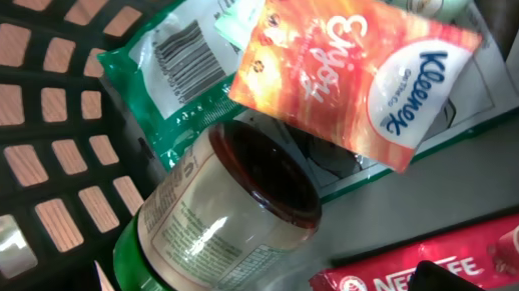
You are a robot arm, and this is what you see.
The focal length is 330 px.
Operator: With pixel rows counted downward from the top edge, which has the smaller row number, the brown jar lid or the green packet seen at column 170, row 70?
A: the green packet B: the brown jar lid
Robot: A
Operator: Someone directly behind the camera, looking where it looks, wants to face the green packet seen at column 170, row 70. Should they turn right or left?
A: left B: right
Robot: A
Operator: Which side of the green packet seen at column 170, row 70 is the midpoint between the green packet seen at column 170, row 70 and the brown jar lid, left or right?
A: left B: right
Robot: B
